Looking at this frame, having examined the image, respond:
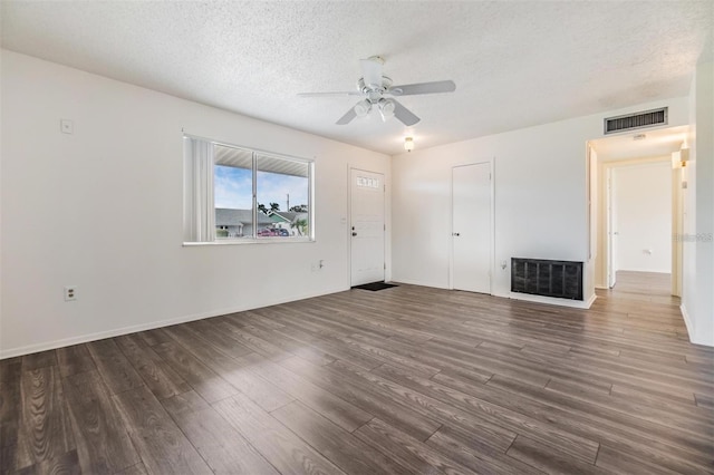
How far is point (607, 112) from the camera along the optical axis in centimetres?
393

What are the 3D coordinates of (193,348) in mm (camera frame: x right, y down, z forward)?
(-1478, 1004, 2770)

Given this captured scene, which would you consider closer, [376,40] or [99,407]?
[99,407]

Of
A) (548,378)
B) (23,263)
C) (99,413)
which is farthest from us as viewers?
(23,263)

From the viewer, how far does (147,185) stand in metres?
3.32

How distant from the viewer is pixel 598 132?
4.01 m

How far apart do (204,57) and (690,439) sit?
13.5 feet

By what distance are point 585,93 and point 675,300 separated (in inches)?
136

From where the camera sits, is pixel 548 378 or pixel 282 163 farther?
pixel 282 163

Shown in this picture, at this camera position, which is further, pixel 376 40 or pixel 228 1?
pixel 376 40

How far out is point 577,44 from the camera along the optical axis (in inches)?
97.0

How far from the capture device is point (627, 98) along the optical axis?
3512mm

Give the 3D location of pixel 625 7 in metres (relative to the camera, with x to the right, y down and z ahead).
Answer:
(1.81, -1.56, 2.07)

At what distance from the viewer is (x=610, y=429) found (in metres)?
1.62

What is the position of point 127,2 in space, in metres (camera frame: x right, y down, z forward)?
(-1.53, -1.57, 2.04)

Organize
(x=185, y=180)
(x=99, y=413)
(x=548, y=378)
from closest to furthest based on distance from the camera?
(x=99, y=413)
(x=548, y=378)
(x=185, y=180)

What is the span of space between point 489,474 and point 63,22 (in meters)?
3.89

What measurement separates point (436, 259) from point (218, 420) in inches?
183

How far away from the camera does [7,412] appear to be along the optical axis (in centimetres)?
180

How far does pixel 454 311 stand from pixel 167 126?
162 inches

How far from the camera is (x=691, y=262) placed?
3145 mm

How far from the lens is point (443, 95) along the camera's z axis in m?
3.41

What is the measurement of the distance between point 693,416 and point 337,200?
453cm
